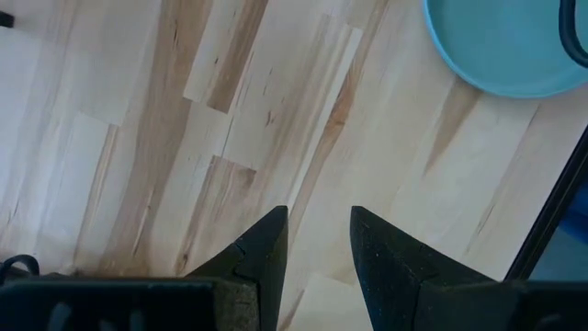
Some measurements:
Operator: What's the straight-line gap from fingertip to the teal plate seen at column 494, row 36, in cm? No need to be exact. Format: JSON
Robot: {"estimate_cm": 26}
